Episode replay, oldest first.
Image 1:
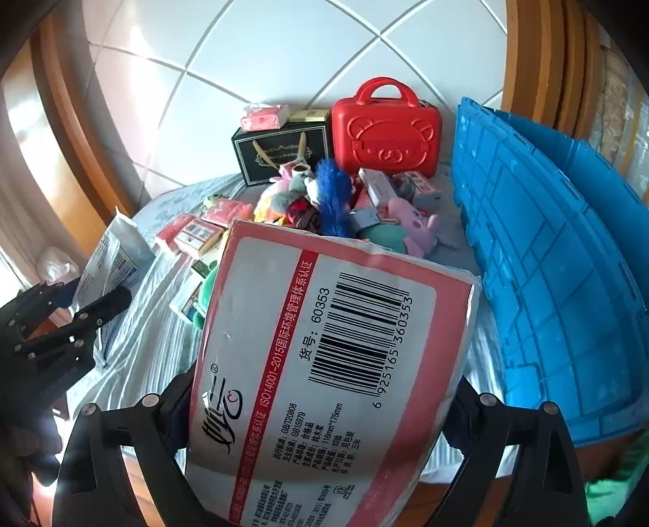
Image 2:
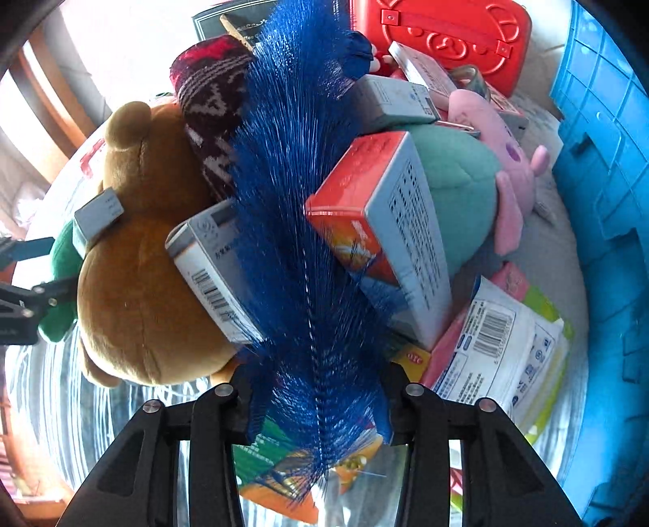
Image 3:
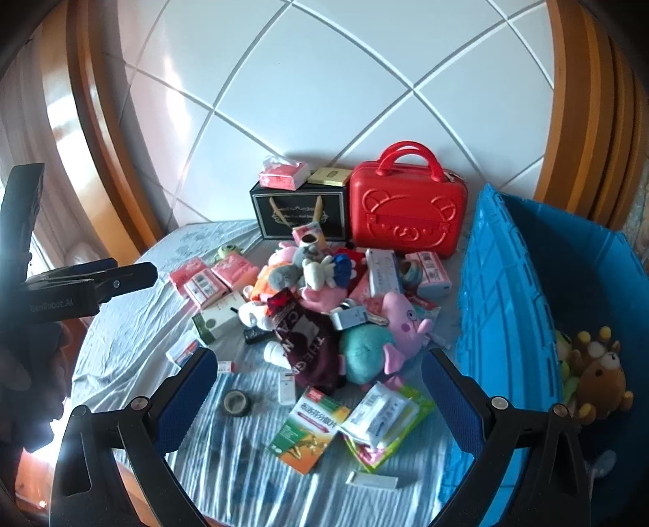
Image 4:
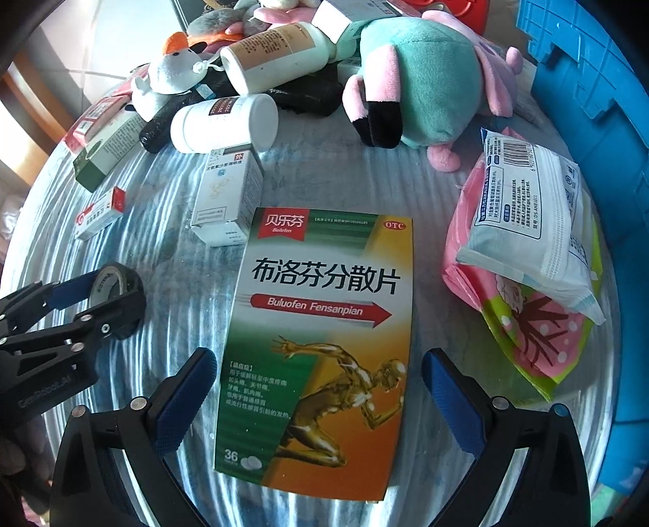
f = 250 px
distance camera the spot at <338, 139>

In camera coordinates, the spot at <338, 139> has a depth of 16.8 cm.

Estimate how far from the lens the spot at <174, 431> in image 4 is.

The estimated depth of the spot at <174, 431> in image 4 from the camera is 6.7 cm.

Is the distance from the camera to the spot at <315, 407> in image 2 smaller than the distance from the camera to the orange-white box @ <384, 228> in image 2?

No

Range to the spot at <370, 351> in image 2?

The depth of the spot at <370, 351> in image 2 is 10.0 cm.

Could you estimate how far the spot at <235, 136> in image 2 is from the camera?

The distance from the camera to the spot at <235, 136> in image 2 is 9.6 cm.

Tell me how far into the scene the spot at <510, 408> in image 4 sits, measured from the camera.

The range from the camera to the spot at <510, 408> in image 4 is 5.8 cm.

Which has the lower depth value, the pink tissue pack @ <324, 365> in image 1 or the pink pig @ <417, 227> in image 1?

The pink tissue pack @ <324, 365> in image 1 and the pink pig @ <417, 227> in image 1 differ in depth, and the closer of them is the pink tissue pack.

